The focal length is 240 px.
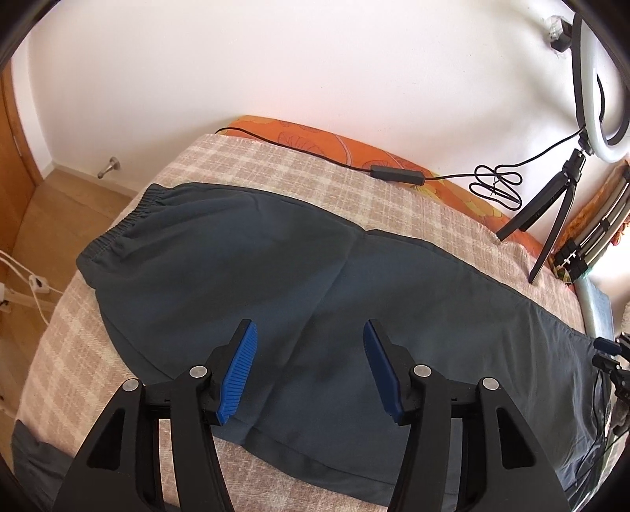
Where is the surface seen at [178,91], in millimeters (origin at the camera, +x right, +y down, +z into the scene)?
(-257, -328, 332)

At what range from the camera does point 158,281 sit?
14.5cm

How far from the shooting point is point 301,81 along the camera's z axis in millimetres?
288

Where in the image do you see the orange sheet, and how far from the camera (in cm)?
(315, 136), 32.7 cm

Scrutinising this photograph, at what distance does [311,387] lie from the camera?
0.132 meters

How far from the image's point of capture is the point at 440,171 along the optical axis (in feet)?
1.096

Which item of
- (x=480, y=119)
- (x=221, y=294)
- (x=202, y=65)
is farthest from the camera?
(x=202, y=65)

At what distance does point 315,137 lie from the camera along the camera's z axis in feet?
1.065

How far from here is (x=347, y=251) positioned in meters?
0.192

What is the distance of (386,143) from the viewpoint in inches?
13.06

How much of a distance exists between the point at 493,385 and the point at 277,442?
12.0 centimetres

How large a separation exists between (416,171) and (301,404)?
0.951 feet

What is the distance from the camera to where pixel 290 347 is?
0.144 metres

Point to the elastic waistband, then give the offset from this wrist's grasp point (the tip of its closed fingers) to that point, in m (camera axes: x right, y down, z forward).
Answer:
[130,221], offset (-0.162, -0.070, 0.041)

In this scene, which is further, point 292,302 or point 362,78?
point 362,78

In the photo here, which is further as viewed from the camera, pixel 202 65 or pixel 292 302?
pixel 202 65

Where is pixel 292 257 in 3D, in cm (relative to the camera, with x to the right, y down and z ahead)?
(-1.4, -0.2, 17.9)

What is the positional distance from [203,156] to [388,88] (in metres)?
0.263

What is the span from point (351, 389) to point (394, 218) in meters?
0.178
